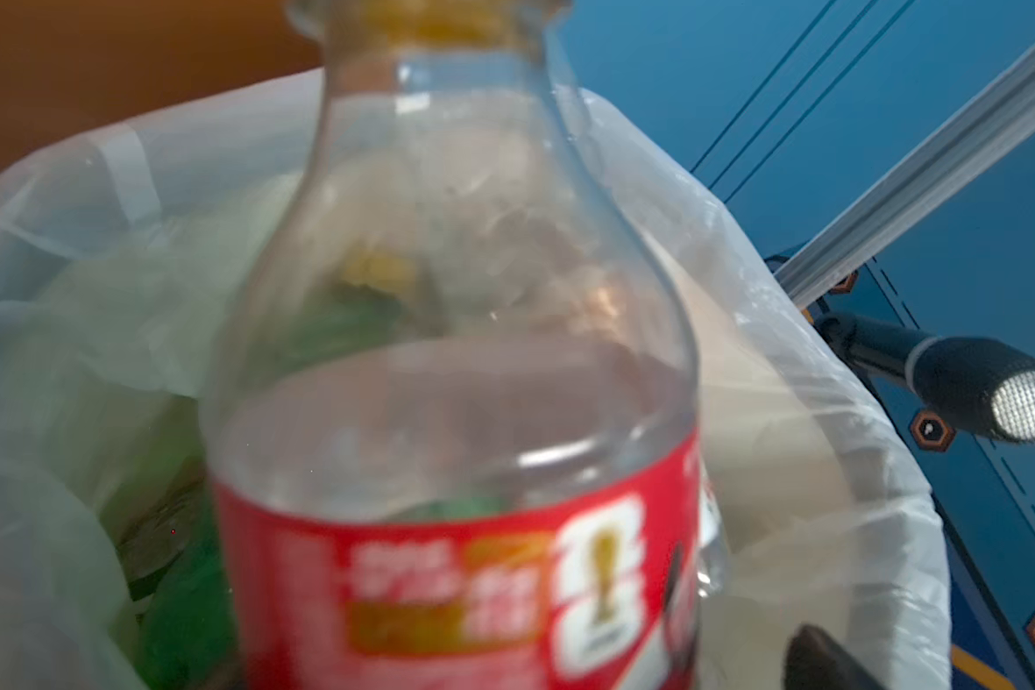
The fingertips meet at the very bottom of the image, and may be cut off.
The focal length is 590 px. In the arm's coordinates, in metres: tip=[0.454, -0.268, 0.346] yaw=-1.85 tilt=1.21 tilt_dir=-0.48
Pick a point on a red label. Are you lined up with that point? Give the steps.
Red label: pixel (459, 618)
Spot straight below the gripper: (530, 667)
Offset right in the picture: about -0.024 m
Offset up in the picture: about -0.003 m
Picture right, in the arm's axes = (cos(yaw), sin(yaw)) = (cos(-1.85), sin(-1.85)) = (-0.276, -0.961)
Picture up, in the arm's axes = (-sin(yaw), cos(yaw)) = (0.961, -0.276)
Move = offset right * picture right + offset up * picture up = -0.024 * (-0.276, -0.961) + (-0.003) * (0.961, -0.276) = (0.004, 0.024) m
New position = tip + move = (0.454, -0.268) + (0.004, 0.024) = (0.458, -0.244) m
Distance to move = sqrt(0.004^2 + 0.024^2) = 0.024 m
Lined up (within 0.02 m)? 0.024 >= 0.02, so no
